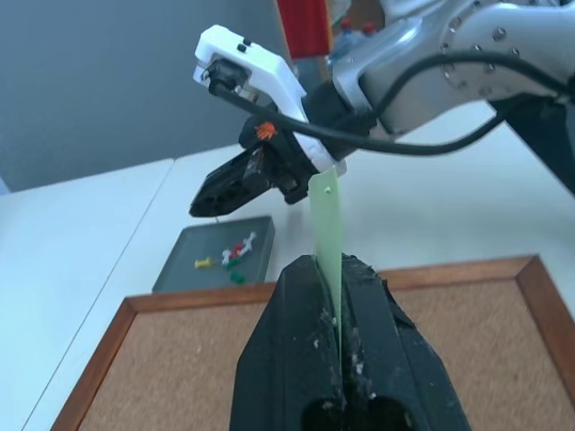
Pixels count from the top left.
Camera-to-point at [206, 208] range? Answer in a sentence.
Along the camera's viewing axis, the point at [206, 208] is 12.4 inches out.

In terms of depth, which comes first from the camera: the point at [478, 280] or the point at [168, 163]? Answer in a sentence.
Looking at the point at [478, 280] and the point at [168, 163], what sits nearer the lens is the point at [478, 280].

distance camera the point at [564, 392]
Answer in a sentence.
The point at [564, 392] is at a depth of 7.6 inches.

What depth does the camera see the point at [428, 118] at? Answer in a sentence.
Along the camera's viewing axis, the point at [428, 118] is 9.7 inches out.

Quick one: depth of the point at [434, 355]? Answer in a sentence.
The distance from the camera to the point at [434, 355] is 2.6 inches.

